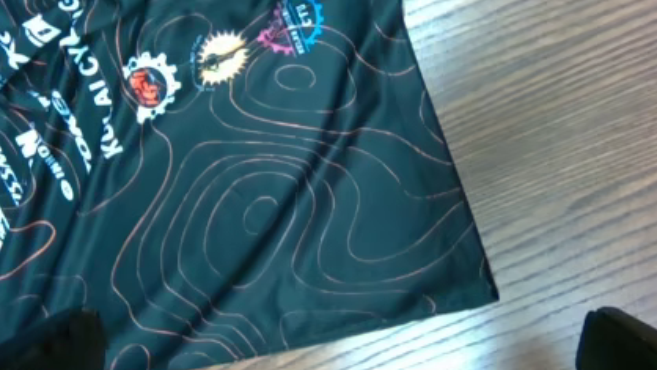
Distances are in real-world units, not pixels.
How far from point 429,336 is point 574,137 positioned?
0.160 metres

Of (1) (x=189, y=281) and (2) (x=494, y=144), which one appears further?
(1) (x=189, y=281)

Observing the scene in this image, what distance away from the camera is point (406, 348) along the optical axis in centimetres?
35.6

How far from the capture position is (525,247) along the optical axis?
0.323 m

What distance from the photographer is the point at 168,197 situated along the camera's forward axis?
0.357 metres

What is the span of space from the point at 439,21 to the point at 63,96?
0.254 meters

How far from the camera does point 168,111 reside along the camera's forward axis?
33.6 centimetres

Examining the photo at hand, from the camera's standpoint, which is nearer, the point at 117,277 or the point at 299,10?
the point at 299,10

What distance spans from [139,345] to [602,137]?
34.9cm

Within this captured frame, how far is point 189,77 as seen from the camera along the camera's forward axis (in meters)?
0.332

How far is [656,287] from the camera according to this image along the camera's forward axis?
1.032ft

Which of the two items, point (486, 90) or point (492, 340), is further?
point (492, 340)

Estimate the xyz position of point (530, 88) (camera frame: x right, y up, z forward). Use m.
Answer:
(0.121, 0.057, 0.298)

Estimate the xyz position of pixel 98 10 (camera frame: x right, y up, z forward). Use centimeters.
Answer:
(-14.6, 11.1, 31.9)

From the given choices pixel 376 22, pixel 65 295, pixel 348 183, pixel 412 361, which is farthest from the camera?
pixel 65 295

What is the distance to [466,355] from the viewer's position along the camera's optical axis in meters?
0.349

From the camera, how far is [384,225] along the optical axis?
33.4 centimetres

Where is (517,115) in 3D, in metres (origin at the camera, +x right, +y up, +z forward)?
(0.115, 0.042, 0.303)

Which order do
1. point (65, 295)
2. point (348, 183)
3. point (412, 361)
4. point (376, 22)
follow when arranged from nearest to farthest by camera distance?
1. point (376, 22)
2. point (348, 183)
3. point (412, 361)
4. point (65, 295)

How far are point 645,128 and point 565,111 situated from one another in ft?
0.154

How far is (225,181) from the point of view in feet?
1.136

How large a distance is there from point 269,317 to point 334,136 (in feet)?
0.449

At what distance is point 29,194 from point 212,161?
144 millimetres
